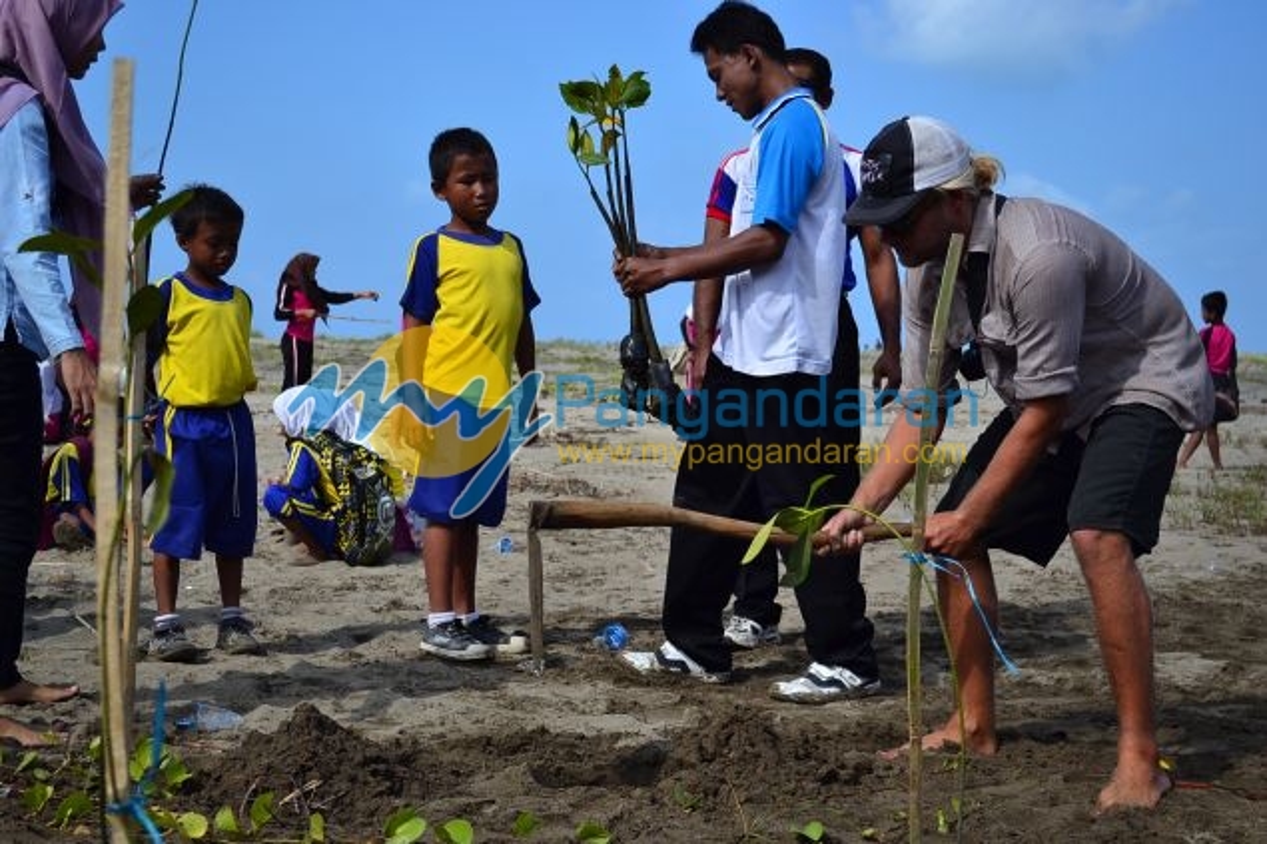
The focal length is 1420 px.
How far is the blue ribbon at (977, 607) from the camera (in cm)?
264.3
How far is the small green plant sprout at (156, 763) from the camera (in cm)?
341.6
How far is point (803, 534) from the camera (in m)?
2.69
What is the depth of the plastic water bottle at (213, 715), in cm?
426.6
